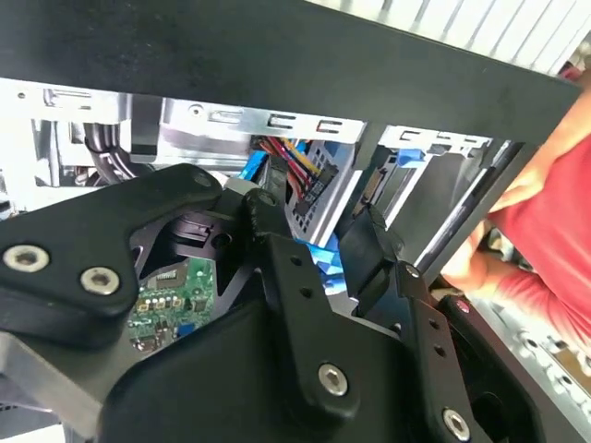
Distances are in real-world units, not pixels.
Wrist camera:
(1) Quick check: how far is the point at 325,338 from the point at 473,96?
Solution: That's roughly 14.5 cm.
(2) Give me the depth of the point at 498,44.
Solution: Roughly 38.7 cm.
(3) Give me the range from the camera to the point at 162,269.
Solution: Roughly 10.2 cm.
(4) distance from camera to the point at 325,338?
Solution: Looks like 7.0 cm.
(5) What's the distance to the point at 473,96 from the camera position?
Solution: Maybe 16.6 cm.
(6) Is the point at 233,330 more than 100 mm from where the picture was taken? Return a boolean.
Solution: false
